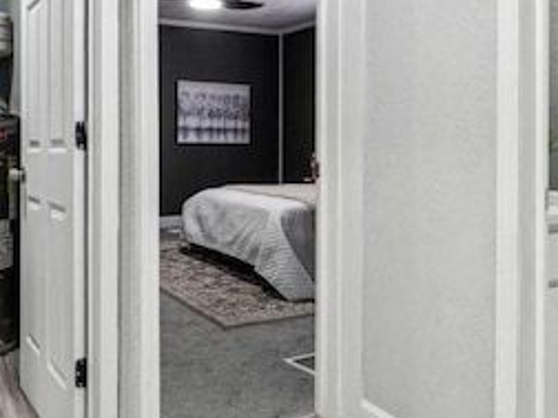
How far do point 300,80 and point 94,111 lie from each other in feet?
20.4

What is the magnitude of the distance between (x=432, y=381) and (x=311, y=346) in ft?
4.44

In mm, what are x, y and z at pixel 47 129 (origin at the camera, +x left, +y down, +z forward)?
(877, -304, 2225)

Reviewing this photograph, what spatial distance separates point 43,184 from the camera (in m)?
2.28

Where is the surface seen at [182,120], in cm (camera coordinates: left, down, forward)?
(120, -110, 733)

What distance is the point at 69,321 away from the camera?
2.01 metres

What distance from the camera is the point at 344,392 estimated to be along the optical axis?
96.1 inches

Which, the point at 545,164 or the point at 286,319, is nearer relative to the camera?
the point at 545,164

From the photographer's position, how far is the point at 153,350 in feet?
6.05

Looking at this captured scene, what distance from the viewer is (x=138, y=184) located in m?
1.78

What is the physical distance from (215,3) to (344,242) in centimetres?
351

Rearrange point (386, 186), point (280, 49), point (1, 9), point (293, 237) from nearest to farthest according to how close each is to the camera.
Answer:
point (386, 186), point (1, 9), point (293, 237), point (280, 49)

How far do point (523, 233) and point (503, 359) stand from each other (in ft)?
1.15

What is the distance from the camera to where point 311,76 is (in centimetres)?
765

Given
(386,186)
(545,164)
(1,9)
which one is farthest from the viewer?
(1,9)

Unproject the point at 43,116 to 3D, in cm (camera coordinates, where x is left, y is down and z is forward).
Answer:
(92, -36, 228)

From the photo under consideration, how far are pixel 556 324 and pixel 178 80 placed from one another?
597cm

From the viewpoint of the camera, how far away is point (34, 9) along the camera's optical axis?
242 centimetres

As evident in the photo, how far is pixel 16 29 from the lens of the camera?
3.23m

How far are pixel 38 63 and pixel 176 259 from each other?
127 inches

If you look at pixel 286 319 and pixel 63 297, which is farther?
pixel 286 319

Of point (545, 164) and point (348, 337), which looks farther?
point (348, 337)

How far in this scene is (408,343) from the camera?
7.06 feet
